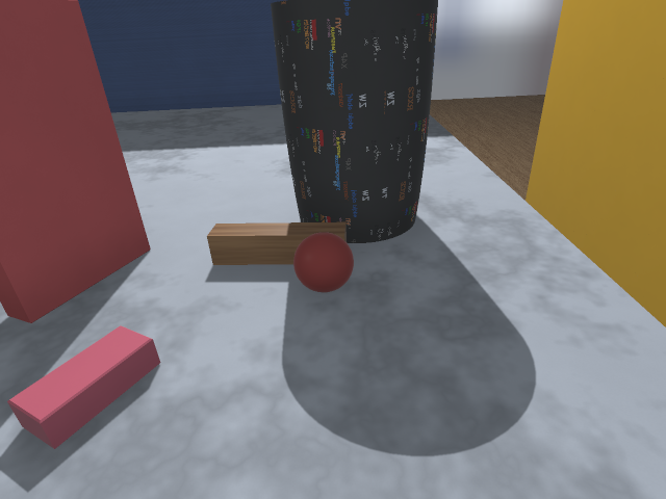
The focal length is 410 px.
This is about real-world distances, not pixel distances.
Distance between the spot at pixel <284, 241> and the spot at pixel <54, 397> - 16.5 centimetres
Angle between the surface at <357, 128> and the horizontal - 88 degrees
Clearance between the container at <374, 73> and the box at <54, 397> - 16.2 centimetres
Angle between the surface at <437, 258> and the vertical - 90 degrees
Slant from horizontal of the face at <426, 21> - 90 degrees
